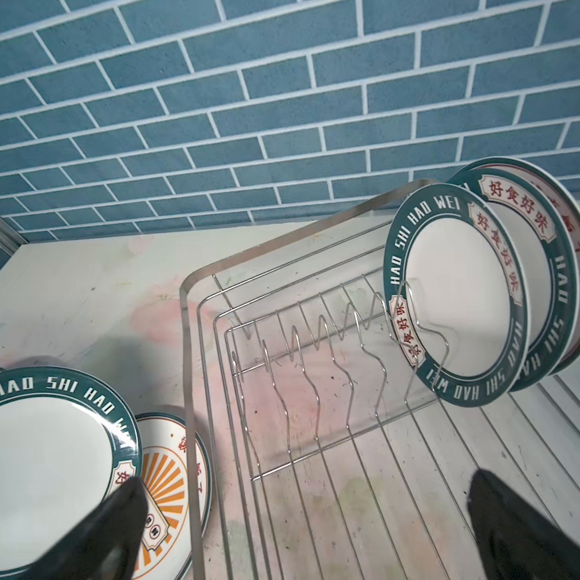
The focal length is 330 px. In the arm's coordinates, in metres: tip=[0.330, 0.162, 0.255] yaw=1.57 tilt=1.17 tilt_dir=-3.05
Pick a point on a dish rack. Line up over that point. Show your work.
Dish rack: at (345, 457)
Going straight down, the gripper lands at: (363, 557)
Error right in the picture ≈ -0.008 m
Error up in the picture ≈ 0.076 m
Picture right, in the arm's axes = (cos(yaw), sin(yaw)) = (cos(1.57), sin(1.57)) = (0.001, 1.000)
Picture up, in the arm's axes = (-sin(yaw), cos(yaw)) = (-1.000, 0.001)
Move = error right × picture right + error up × picture up = -0.008 × (0.001, 1.000) + 0.076 × (-1.000, 0.001) = (-0.076, -0.008) m
Goal = tip + move = (0.330, 0.162) + (-0.076, -0.008) = (0.254, 0.154) m
Length of the move = √((-0.076)² + (-0.008)²) = 0.076 m
Lined up to begin with (within 0.02 m)? 0.076 ≥ 0.02, so no
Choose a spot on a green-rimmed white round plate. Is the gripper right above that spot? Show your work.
Green-rimmed white round plate: at (448, 256)
Going straight down, the gripper lands at: (363, 557)
Error right in the picture ≈ 0.108 m
Error up in the picture ≈ 0.192 m
Picture right, in the arm's axes = (cos(yaw), sin(yaw)) = (cos(1.57), sin(1.57)) = (0.001, 1.000)
Picture up, in the arm's axes = (-sin(yaw), cos(yaw)) = (-1.000, 0.001)
Move = error right × picture right + error up × picture up = 0.108 × (0.001, 1.000) + 0.192 × (-1.000, 0.001) = (-0.192, 0.108) m
Goal = tip + move = (0.330, 0.162) + (-0.192, 0.108) = (0.138, 0.270) m
Length of the move = √((-0.192)² + 0.108²) = 0.220 m
Lined up (within 0.02 m)? 0.220 ≥ 0.02, so no
